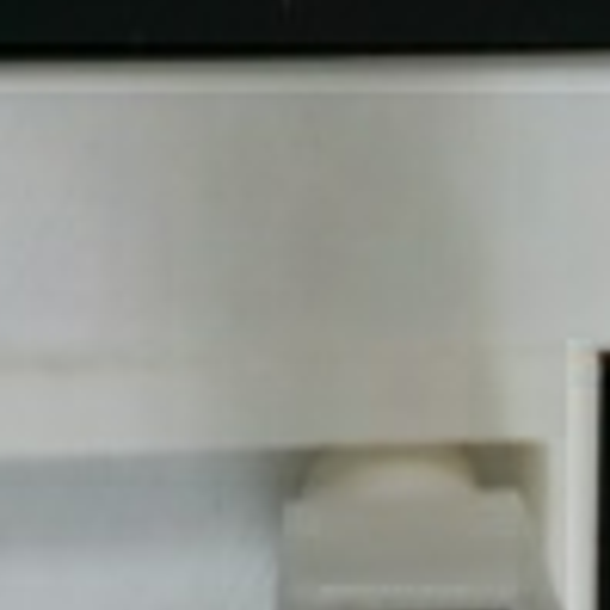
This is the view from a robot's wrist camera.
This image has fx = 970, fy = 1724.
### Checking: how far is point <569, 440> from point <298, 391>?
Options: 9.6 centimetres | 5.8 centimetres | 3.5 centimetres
3.5 centimetres

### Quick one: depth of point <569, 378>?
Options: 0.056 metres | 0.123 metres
0.123 metres

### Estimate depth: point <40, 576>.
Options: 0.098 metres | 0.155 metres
0.155 metres

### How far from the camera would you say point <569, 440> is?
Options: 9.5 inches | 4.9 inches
4.9 inches

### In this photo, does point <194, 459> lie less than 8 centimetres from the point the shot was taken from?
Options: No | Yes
No

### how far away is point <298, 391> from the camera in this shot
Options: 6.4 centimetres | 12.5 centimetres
12.5 centimetres

